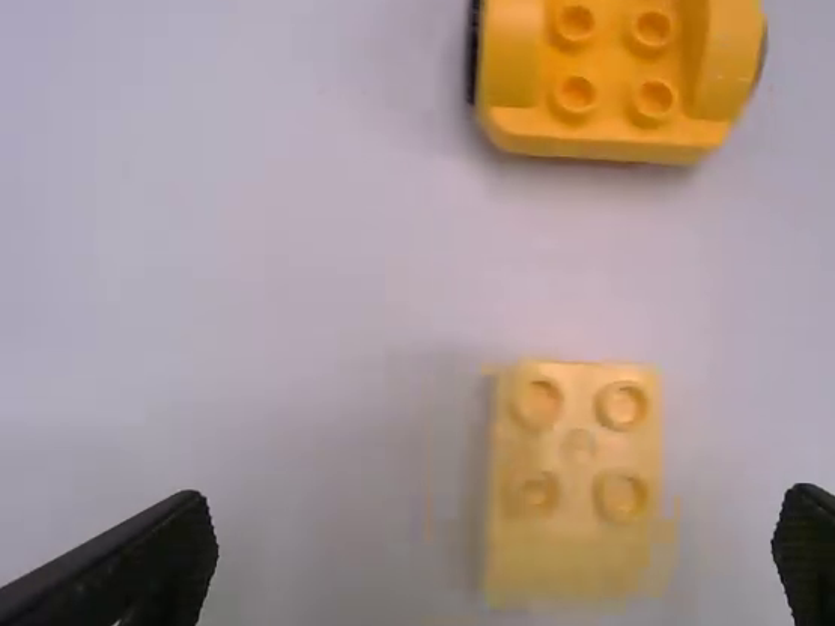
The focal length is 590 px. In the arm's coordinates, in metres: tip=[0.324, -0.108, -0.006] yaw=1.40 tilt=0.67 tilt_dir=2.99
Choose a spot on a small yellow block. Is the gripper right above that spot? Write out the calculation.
Small yellow block: pixel (579, 483)
Going straight down, the gripper lands at: (498, 512)
Error right in the image ≈ 0.015 m
Error up in the image ≈ 0.005 m
Image right, in the arm's axes = (cos(yaw), sin(yaw)) = (cos(1.40), sin(1.40)) = (0.170, 0.985)
Image up, in the arm's axes = (-sin(yaw), cos(yaw)) = (-0.985, 0.170)
Move = error right × image right + error up × image up = 0.015 × (0.170, 0.985) + 0.005 × (-0.985, 0.170) = (-0.002, 0.016) m
Target = tip + move = (0.324, -0.108) + (-0.002, 0.016) = (0.322, -0.092) m
Length of the move = √((-0.002)² + 0.016²) = 0.016 m
Lined up (within 0.02 m)? 0.016 < 0.02, so yes
